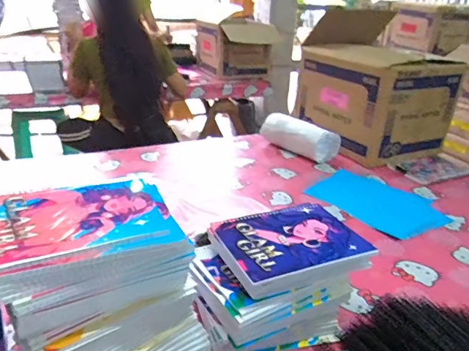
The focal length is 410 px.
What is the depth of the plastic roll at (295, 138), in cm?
134.9
